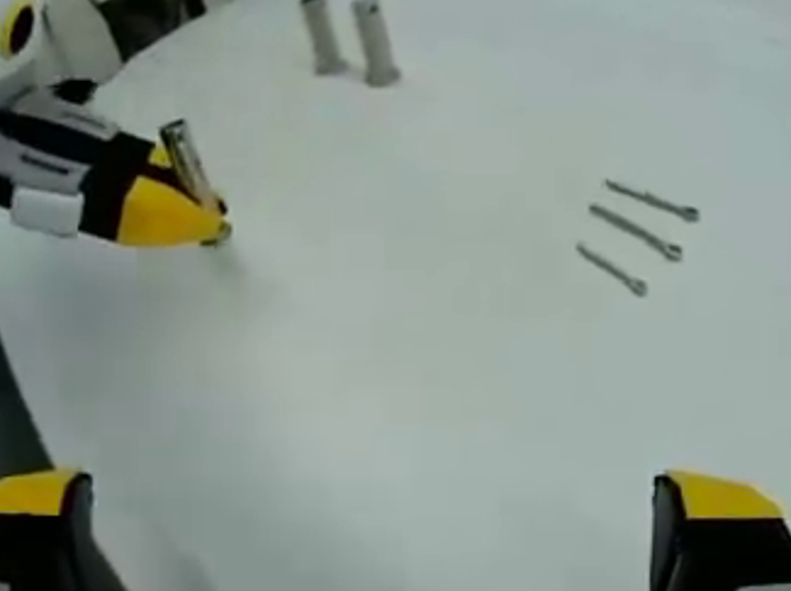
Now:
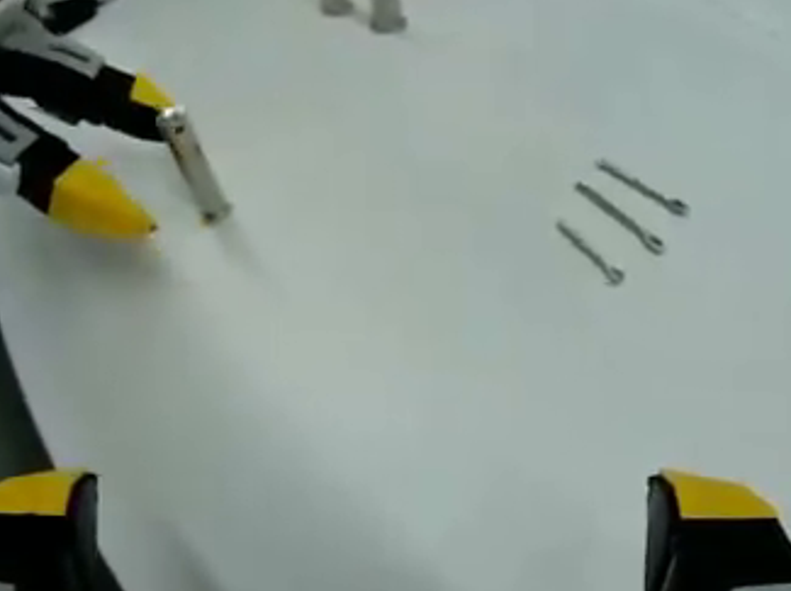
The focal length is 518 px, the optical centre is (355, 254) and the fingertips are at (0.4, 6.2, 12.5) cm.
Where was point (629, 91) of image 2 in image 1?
[624, 110]
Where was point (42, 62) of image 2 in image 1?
[58, 126]
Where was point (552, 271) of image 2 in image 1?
[569, 289]
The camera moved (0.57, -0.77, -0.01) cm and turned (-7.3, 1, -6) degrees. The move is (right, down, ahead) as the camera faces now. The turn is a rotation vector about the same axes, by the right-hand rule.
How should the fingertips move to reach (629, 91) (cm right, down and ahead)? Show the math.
In image 1: (624, 110)
Lens distortion: too large to triangulate
Depth ≈ 27.0 cm
Right of the camera ≈ 16.5 cm
Down from the camera ≈ -9.9 cm
Offset = (right, down, depth) - fingertips = (16.5, -9.9, 27.0) - (0.4, 6.2, 12.5) = (16.1, -16.1, 14.5) cm
Between the fingers? no
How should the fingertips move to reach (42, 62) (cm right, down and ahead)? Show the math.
In image 1: (58, 126)
Lens distortion: too large to triangulate
Depth ≈ 21.4 cm
Right of the camera ≈ -15.9 cm
Down from the camera ≈ -9.8 cm
Offset = (right, down, depth) - fingertips = (-15.9, -9.8, 21.4) - (0.4, 6.2, 12.5) = (-16.3, -16.0, 8.9) cm
Between the fingers? no
